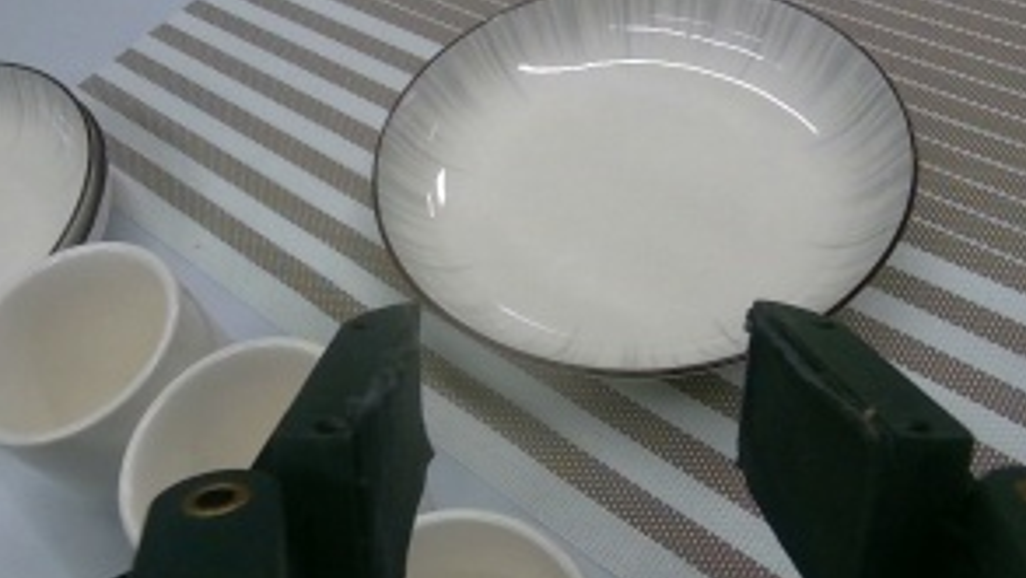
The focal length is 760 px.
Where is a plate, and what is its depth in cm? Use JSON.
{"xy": [646, 152], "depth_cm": 29.4}
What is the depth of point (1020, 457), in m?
0.22
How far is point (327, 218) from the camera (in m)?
0.31
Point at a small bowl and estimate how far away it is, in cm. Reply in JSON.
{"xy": [211, 418], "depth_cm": 19.9}
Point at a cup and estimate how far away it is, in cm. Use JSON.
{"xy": [96, 331], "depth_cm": 23.1}
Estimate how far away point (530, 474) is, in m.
0.24
